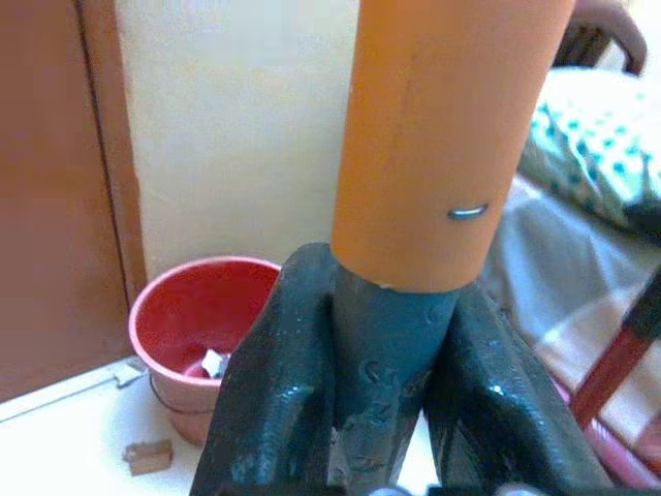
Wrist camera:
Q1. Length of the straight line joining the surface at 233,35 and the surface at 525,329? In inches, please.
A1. That's roughly 24.5 inches.

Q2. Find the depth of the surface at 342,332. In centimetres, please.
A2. It's 6.7 centimetres away.

